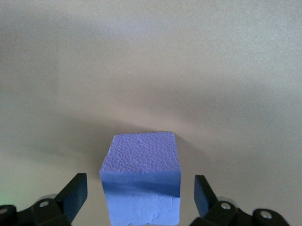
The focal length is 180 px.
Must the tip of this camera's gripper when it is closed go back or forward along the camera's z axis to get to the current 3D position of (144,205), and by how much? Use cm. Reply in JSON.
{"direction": "back", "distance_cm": 2.1}

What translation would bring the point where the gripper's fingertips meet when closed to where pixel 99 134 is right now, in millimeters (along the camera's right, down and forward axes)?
(-43, -42, 21)

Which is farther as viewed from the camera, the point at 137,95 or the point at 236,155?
the point at 236,155

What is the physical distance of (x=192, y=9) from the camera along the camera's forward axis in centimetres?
14.0

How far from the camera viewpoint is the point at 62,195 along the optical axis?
0.12 m

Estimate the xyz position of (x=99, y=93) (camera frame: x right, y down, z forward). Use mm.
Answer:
(-48, -20, 168)

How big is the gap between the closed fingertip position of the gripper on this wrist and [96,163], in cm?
6.2

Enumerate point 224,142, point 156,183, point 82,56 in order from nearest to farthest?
point 156,183 < point 82,56 < point 224,142

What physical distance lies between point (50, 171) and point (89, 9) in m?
0.17

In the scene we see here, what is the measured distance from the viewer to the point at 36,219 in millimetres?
91

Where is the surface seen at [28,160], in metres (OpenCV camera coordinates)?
(-0.137, 0.051, 0.200)

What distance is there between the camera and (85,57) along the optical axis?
6.13 inches

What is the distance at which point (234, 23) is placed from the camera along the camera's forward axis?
143mm

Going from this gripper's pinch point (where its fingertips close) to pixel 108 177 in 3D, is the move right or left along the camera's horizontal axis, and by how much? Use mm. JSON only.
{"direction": "left", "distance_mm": 22}

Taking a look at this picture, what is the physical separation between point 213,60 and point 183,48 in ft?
0.09

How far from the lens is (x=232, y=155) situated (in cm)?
19.2

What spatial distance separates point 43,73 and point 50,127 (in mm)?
54

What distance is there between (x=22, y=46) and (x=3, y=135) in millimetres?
98

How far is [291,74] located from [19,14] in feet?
0.76

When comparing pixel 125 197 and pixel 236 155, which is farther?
pixel 236 155

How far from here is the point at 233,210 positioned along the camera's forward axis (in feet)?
0.33

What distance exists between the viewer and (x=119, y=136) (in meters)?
0.18

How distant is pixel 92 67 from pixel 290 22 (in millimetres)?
163

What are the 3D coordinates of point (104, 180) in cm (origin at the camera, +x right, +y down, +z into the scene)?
(-3.5, 4.8, 13.4)

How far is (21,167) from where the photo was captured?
0.670ft

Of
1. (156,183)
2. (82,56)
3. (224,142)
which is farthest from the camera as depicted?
(224,142)

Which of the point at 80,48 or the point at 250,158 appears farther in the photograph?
the point at 250,158
